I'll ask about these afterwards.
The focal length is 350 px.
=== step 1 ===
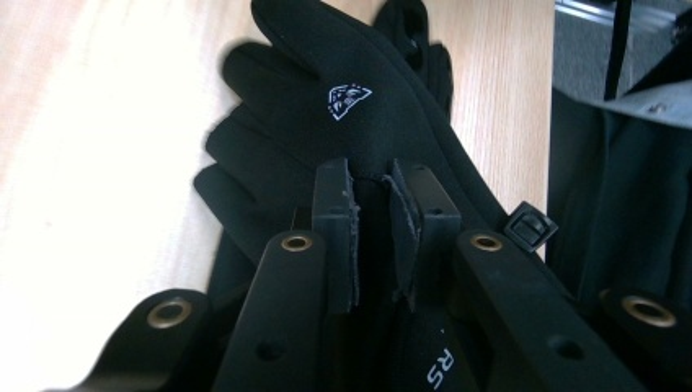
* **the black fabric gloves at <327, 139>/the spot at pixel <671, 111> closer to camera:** The black fabric gloves at <327, 139>.
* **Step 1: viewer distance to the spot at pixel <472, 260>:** 6.9 centimeters.
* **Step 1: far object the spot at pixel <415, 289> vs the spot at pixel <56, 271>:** The spot at pixel <56, 271>.
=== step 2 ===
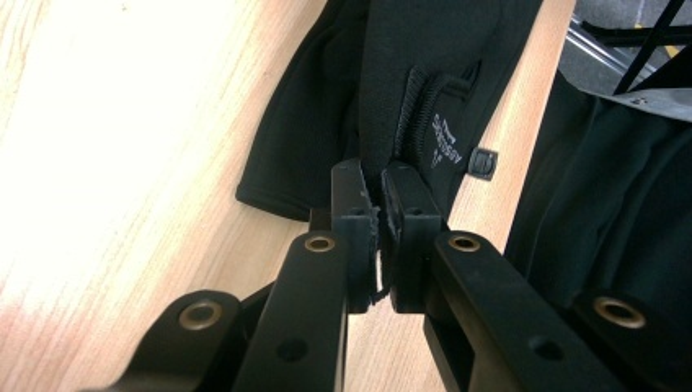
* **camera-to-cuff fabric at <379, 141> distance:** 11.3 centimeters.
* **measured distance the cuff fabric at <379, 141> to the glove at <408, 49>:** 3.1 centimeters.
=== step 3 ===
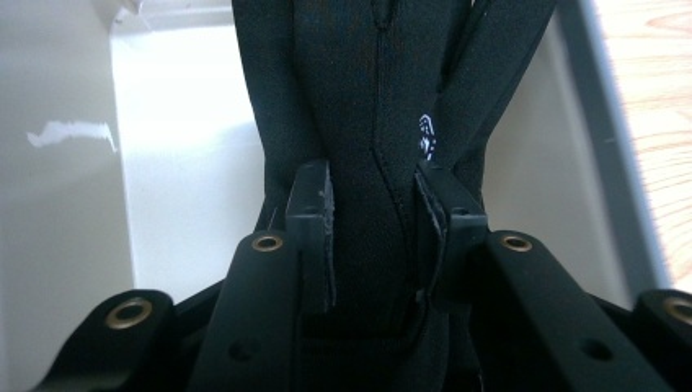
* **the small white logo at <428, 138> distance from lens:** 10.2 centimeters.
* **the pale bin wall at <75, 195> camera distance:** 14.6 centimeters.
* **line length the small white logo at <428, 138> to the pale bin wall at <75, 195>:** 14.4 centimeters.
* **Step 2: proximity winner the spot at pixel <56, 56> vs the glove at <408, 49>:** The glove at <408, 49>.
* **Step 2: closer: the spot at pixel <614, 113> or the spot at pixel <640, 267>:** The spot at pixel <640, 267>.
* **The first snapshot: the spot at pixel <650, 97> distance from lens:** 29.0 centimeters.
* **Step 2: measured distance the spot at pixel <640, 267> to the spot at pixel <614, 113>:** 14.2 centimeters.
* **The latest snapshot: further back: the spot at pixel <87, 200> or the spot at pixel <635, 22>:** The spot at pixel <635, 22>.
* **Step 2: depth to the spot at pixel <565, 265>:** 24.1 centimeters.
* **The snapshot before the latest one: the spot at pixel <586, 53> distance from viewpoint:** 109.1 centimeters.
